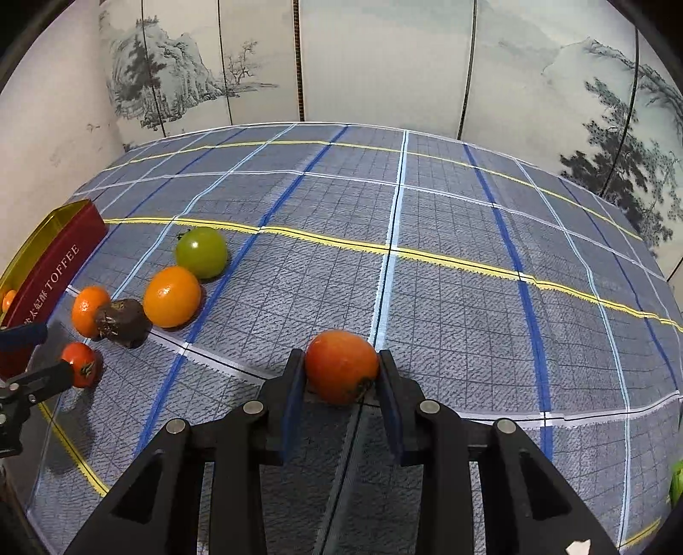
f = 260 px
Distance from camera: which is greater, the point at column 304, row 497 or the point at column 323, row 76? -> the point at column 323, row 76
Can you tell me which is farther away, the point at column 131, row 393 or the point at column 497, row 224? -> the point at column 497, row 224
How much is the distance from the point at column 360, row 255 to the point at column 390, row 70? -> 698 millimeters
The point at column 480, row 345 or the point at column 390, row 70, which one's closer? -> the point at column 480, row 345
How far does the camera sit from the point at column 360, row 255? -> 181 millimeters
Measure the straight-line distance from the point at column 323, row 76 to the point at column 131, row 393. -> 851 millimeters
